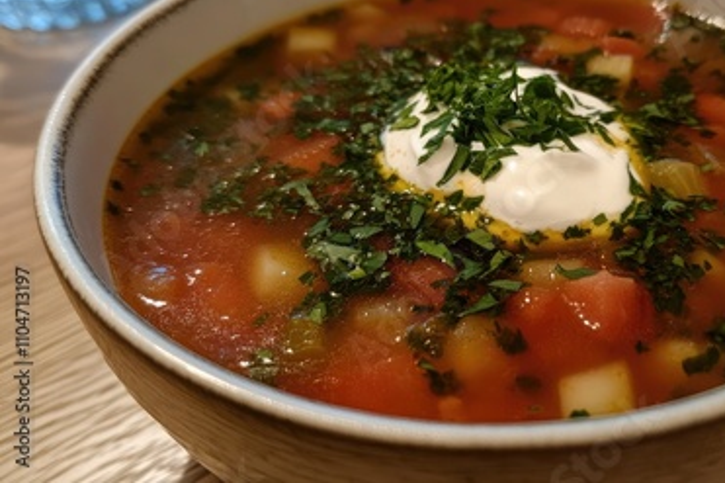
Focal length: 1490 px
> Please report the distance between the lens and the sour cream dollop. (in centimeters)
27.8cm
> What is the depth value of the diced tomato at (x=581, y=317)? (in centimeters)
25.8cm
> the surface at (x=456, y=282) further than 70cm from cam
No
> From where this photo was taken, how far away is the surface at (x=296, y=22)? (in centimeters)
34.5cm
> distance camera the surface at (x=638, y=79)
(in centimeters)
32.7cm
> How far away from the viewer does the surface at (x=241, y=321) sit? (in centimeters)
26.1cm
